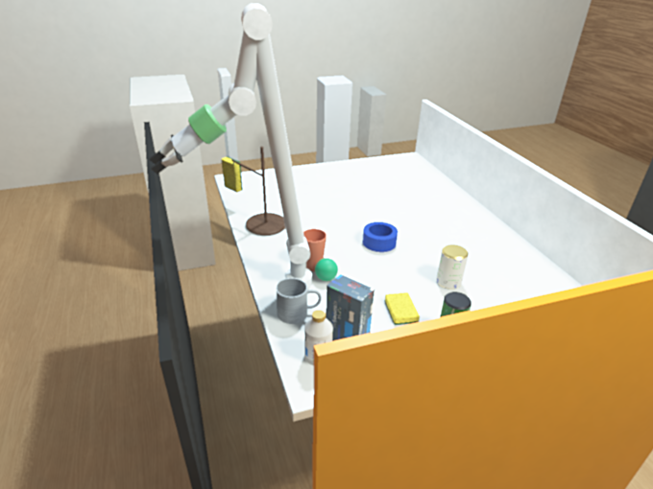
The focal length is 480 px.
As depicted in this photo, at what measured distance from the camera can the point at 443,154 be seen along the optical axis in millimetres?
1980

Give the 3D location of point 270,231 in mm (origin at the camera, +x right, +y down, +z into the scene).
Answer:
(-184, -42, 1559)

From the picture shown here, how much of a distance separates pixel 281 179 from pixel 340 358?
1.970ft

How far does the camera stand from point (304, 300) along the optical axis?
3.910 feet

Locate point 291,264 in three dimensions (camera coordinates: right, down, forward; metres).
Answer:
(-0.096, 0.054, 1.300)

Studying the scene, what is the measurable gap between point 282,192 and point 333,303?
300mm

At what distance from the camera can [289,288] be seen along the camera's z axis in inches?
48.96

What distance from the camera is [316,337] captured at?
1.044m

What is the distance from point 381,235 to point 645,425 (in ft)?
2.847

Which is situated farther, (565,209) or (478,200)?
(478,200)

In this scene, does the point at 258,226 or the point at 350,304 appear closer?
the point at 350,304

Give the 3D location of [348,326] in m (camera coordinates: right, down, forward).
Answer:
(0.050, 0.191, 1.099)

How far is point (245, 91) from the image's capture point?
1013 mm

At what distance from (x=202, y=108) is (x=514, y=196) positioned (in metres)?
1.064

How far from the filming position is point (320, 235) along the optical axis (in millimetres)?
1397

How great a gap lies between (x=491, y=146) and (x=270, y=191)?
817mm

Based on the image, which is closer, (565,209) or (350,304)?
(350,304)

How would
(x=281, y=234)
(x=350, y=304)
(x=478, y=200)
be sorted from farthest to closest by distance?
(x=478, y=200) > (x=281, y=234) > (x=350, y=304)

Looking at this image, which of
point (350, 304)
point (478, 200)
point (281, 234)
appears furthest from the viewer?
point (478, 200)

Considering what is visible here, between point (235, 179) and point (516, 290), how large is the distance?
3.123 feet

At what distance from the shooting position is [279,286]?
1.218m

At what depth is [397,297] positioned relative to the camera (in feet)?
4.172

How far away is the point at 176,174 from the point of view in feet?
7.927
